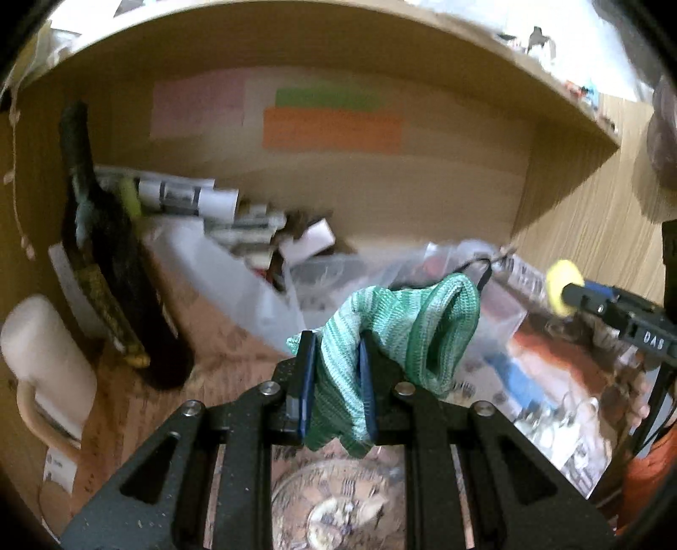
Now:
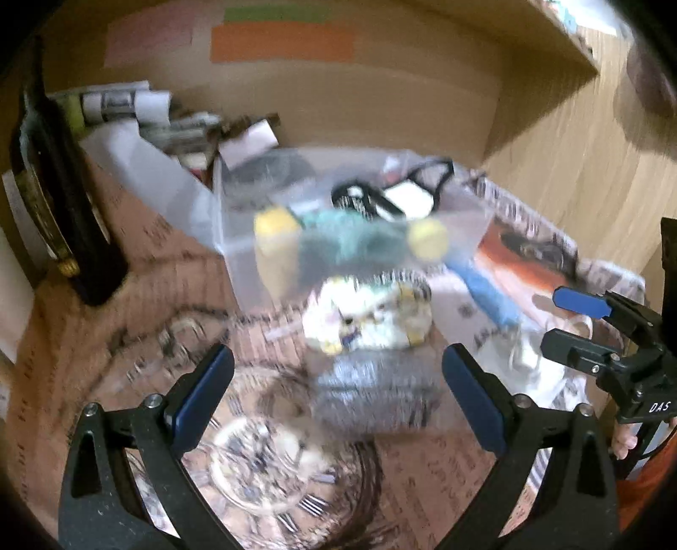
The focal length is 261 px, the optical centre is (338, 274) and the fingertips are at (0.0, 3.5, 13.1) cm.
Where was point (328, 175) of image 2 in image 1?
[380, 272]
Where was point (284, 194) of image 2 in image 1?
[341, 292]
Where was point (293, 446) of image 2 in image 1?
[373, 515]
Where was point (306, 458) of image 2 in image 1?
[383, 522]
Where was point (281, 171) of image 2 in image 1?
[338, 270]
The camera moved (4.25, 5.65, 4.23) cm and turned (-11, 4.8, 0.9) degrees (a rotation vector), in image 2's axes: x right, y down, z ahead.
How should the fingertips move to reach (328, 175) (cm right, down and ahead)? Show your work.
Match in image 1: (380, 272)
Lens distortion: too large to triangulate
Depth ≈ 32.9 cm
Right of the camera ≈ -1.4 cm
Down from the camera ≈ -13.1 cm
From the fingertips = (right, down, depth) - fingertips = (-1.4, -13.1, 32.9) - (0.0, 3.5, 13.1) = (-1.4, -16.6, 19.8) cm
Between the fingers? no
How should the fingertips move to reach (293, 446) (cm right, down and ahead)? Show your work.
Match in image 1: (373, 515)
Lens distortion: too large to triangulate
Depth ≈ 12.5 cm
Right of the camera ≈ -2.6 cm
Down from the camera ≈ 9.9 cm
From the fingertips = (right, down, depth) - fingertips = (-2.6, 9.9, 12.5) - (0.0, 3.5, 13.1) = (-2.6, 6.4, -0.6) cm
Between the fingers? no
